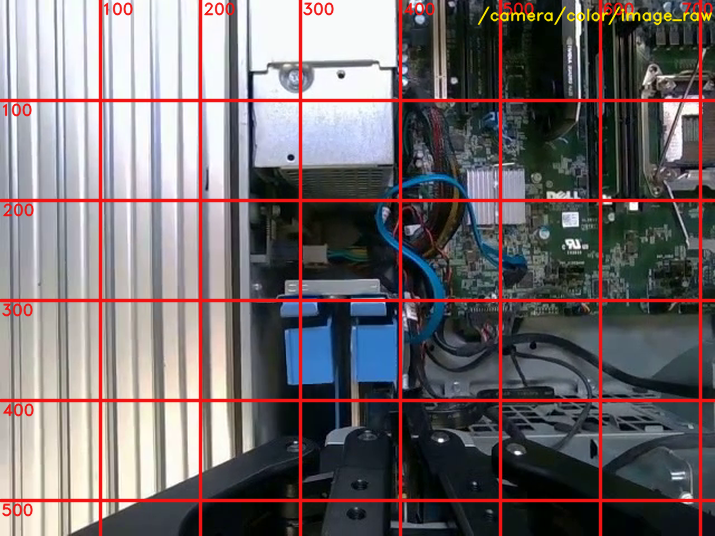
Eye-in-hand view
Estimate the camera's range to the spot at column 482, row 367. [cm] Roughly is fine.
35

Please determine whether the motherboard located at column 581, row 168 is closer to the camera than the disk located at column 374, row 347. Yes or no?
no

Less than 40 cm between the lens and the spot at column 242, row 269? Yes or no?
yes

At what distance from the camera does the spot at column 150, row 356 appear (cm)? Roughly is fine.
36

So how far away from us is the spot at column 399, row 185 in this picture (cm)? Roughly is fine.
24

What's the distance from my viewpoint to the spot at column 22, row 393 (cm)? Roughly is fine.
35

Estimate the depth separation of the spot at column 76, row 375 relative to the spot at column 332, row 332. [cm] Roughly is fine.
15

